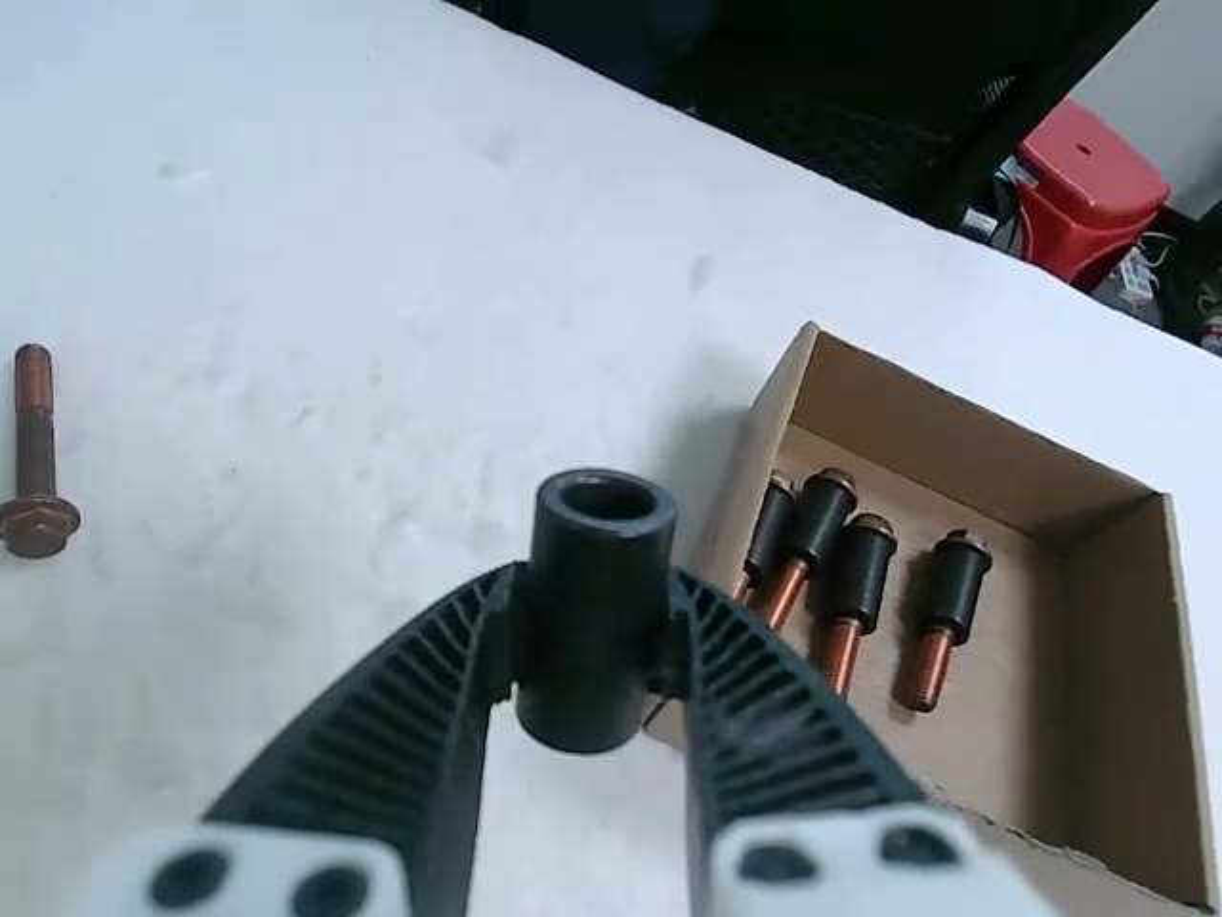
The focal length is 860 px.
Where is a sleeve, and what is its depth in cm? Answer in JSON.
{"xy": [602, 606], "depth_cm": 12.1}
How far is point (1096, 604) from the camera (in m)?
0.316
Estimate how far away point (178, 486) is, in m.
0.265
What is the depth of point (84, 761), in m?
0.216
